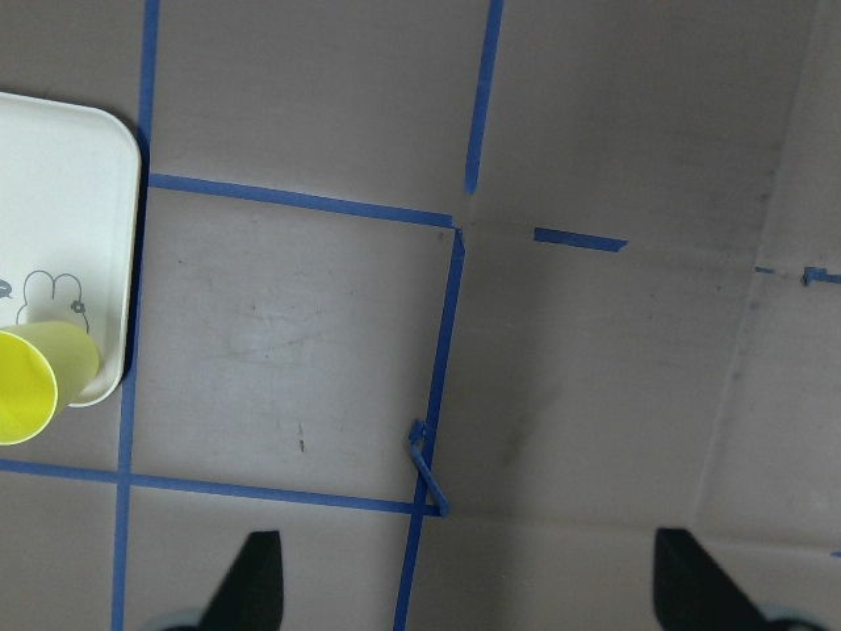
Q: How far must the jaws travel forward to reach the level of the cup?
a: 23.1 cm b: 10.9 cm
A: a: 23.1 cm
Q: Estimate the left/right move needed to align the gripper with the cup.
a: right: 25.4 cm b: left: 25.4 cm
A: b: left: 25.4 cm
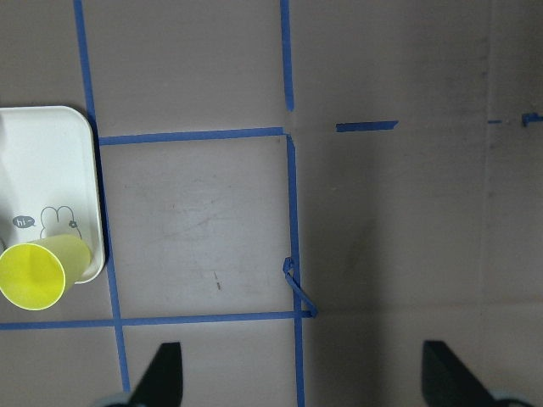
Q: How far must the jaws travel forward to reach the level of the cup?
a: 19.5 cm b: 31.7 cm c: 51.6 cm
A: b: 31.7 cm
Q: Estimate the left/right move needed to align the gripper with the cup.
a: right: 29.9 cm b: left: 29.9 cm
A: b: left: 29.9 cm
